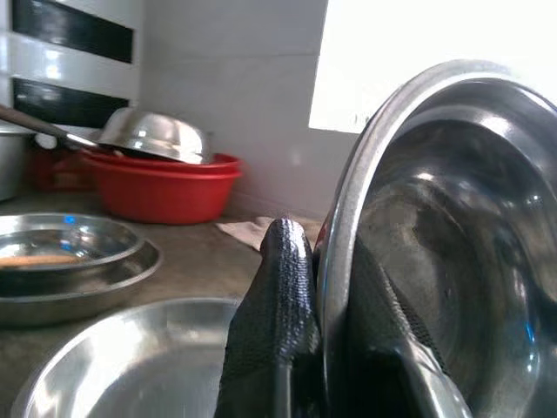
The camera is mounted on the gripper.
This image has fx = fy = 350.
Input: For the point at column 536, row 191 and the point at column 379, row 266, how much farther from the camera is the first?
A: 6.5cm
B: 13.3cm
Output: A
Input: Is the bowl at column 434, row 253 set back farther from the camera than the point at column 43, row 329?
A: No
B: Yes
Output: A
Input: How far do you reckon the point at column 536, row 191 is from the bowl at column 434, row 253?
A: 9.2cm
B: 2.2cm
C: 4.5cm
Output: C
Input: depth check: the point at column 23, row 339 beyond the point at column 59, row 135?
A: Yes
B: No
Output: B
